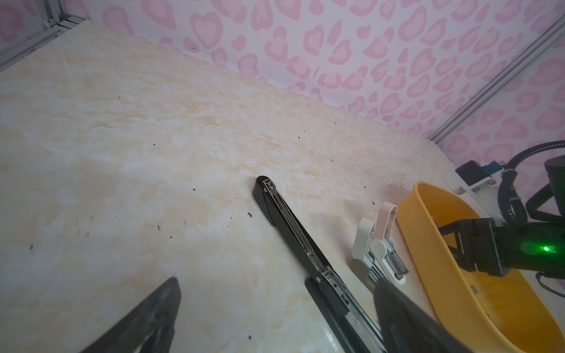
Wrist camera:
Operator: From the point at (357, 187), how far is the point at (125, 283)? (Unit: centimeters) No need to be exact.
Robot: ~39 centimeters
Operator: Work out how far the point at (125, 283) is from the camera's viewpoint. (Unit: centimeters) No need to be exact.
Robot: ~18 centimeters
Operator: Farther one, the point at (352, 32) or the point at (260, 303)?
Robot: the point at (352, 32)
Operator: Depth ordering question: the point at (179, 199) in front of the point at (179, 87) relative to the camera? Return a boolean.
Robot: true
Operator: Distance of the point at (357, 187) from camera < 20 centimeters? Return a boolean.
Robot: false
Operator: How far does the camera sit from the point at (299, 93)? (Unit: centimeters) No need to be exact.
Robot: ~62 centimeters
